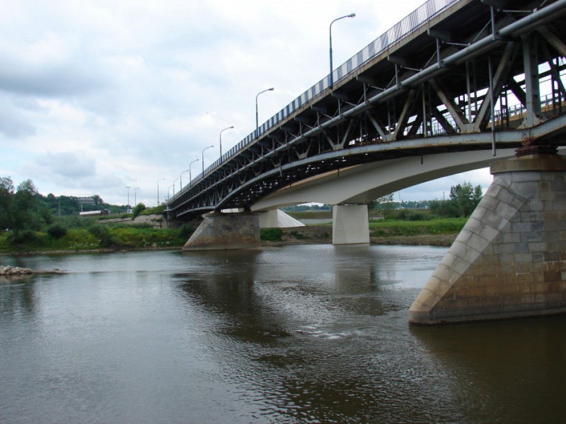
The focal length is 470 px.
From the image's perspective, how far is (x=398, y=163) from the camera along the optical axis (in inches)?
1426

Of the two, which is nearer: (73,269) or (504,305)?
(504,305)

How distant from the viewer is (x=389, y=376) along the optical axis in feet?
33.1

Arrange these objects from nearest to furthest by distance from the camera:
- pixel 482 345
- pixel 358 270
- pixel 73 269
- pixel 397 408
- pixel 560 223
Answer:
pixel 397 408, pixel 482 345, pixel 560 223, pixel 358 270, pixel 73 269

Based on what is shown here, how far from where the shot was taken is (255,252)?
5444cm

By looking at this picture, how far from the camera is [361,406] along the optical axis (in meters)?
8.67

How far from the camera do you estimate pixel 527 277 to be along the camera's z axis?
13.5 m

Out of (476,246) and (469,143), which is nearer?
(476,246)

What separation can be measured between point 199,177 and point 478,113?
51.5 metres

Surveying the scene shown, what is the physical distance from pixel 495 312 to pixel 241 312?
8999mm

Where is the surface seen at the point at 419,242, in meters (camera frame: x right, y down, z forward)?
(16.98, 3.75, 58.38)

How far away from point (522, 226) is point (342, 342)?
622 centimetres

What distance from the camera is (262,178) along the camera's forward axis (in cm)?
4206

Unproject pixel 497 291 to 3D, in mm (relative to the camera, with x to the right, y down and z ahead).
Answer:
(6131, 2294, 13430)

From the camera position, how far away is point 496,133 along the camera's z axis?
15.2 meters

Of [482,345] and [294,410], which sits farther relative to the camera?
[482,345]

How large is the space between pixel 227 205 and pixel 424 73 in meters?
46.3

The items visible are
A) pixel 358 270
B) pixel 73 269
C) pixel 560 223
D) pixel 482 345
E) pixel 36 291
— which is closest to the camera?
pixel 482 345

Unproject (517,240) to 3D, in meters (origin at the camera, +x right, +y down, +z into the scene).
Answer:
(6.73, 0.83, 13.46)

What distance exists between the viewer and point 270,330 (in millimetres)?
14727

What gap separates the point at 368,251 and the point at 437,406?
38442 mm

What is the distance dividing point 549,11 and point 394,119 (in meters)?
10.6

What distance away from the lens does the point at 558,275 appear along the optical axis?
13.8 m
